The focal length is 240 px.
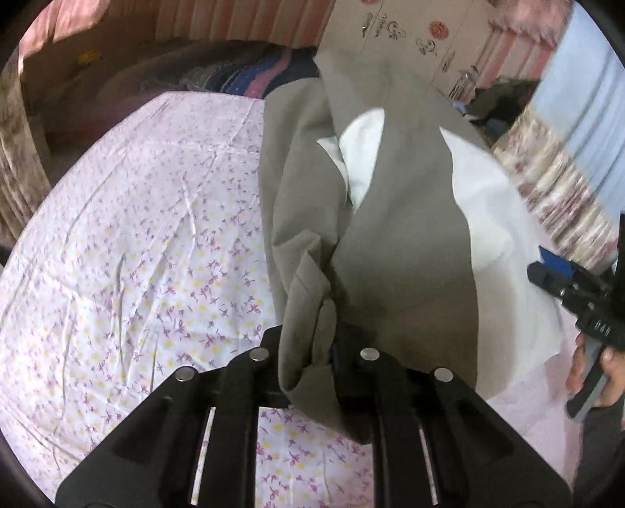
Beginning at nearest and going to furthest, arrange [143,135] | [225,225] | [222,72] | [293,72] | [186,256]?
[186,256]
[225,225]
[143,135]
[222,72]
[293,72]

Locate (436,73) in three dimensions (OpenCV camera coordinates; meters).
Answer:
(1.266, -1.824, 1.733)

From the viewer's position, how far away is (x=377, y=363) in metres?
0.074

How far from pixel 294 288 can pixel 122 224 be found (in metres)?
0.156

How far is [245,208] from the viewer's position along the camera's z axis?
0.633ft

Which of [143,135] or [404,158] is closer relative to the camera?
[404,158]

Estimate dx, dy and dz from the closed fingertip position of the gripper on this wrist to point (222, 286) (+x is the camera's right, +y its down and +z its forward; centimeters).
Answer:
(-5.8, -1.2, 1.7)

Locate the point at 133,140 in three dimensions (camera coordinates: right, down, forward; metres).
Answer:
(-0.217, -0.133, 0.208)

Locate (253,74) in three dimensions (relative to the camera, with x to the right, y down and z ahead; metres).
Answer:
(-0.315, -0.933, 0.996)

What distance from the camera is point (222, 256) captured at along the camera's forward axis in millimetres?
160

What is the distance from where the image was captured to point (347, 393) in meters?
0.065

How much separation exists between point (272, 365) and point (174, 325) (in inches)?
3.24

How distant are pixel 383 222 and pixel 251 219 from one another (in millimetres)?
105

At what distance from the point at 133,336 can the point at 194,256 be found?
0.070 metres

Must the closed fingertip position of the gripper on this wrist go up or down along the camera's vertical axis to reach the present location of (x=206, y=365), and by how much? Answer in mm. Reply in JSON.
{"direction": "down", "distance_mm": 30}

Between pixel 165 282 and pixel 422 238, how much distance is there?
0.526 ft

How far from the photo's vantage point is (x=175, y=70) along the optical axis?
0.876m

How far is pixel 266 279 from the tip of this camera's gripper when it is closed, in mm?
45

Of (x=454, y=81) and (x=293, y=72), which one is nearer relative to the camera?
(x=293, y=72)

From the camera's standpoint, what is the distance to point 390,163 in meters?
0.139

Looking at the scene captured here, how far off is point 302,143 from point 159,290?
0.141 m

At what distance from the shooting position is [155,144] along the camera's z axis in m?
0.212

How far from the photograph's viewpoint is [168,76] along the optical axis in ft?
2.751

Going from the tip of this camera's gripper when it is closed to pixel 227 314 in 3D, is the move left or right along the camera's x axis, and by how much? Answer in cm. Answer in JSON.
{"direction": "left", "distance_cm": 5.2}

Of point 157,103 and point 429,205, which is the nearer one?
point 429,205

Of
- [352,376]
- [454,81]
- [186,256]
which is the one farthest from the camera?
[454,81]

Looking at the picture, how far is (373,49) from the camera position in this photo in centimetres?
166.6
